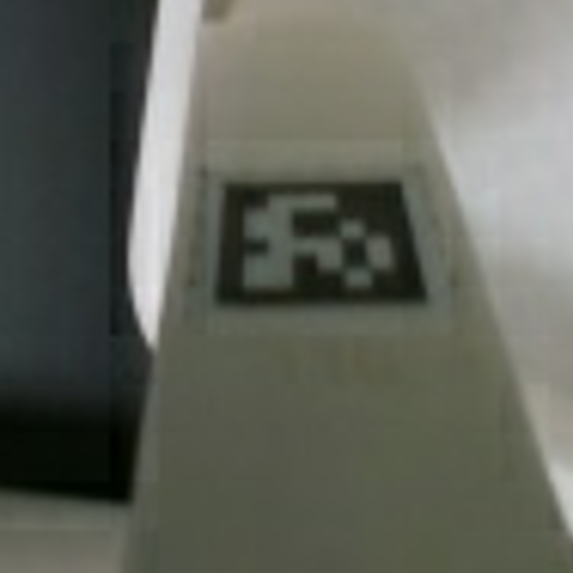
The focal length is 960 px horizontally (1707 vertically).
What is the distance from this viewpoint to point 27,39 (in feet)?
0.598

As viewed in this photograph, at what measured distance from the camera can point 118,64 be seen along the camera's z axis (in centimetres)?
18.3

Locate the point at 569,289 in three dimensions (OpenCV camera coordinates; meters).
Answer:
(0.056, 0.000, 0.191)

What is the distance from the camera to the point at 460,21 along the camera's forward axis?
181 mm

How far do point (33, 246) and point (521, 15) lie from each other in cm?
9.8

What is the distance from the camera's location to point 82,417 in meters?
0.197

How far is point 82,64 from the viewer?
0.601ft

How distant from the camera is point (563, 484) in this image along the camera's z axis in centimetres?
17.3

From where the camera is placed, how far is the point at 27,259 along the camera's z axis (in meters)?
0.191

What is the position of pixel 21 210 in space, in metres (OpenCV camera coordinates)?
(-0.052, -0.008, 0.189)

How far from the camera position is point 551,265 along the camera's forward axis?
19.0cm

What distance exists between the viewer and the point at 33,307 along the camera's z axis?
19.3cm

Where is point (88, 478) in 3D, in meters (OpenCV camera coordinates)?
(-0.041, 0.022, 0.200)
